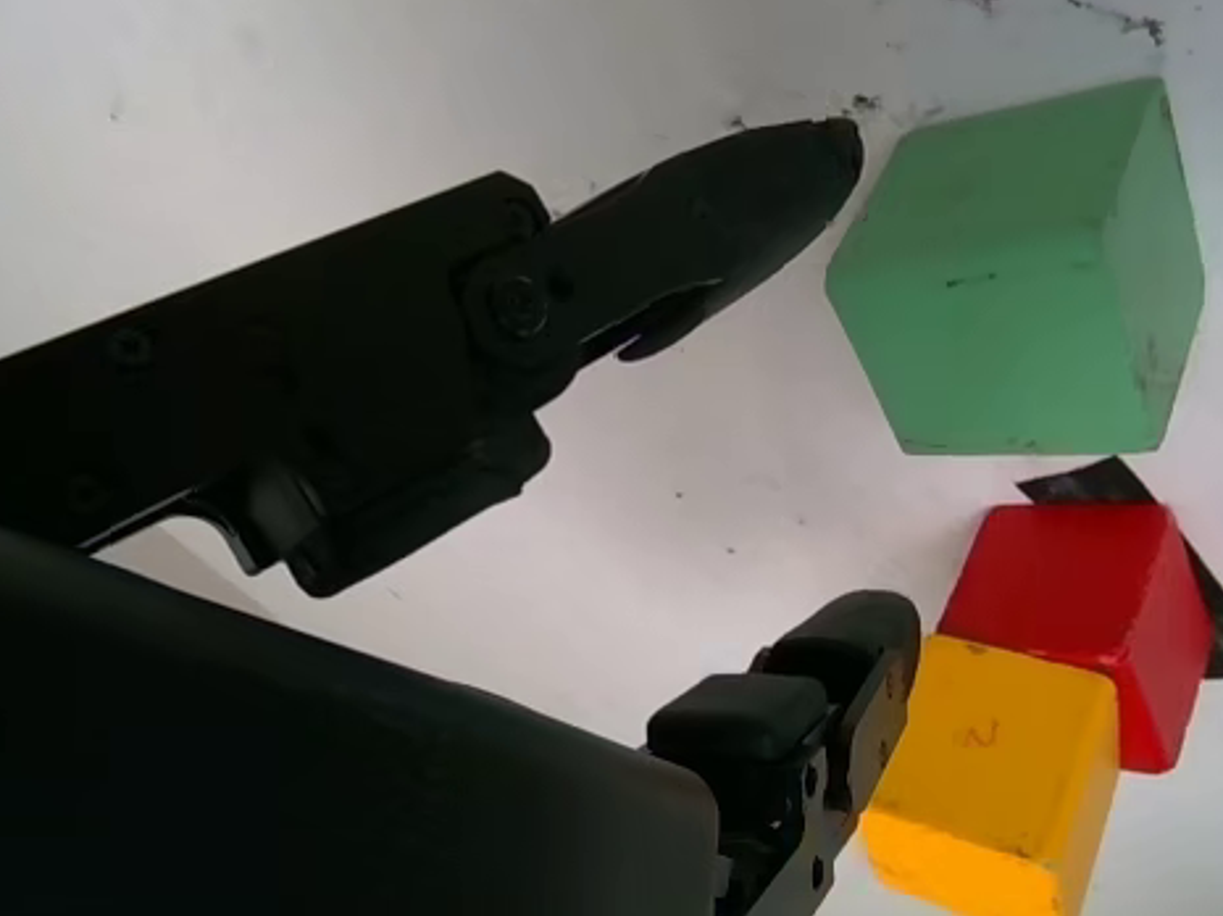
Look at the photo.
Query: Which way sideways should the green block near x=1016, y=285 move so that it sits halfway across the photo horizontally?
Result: left
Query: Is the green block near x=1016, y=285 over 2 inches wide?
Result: yes
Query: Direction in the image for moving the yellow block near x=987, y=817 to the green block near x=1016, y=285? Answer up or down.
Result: up
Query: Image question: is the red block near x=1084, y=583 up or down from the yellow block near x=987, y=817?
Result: up
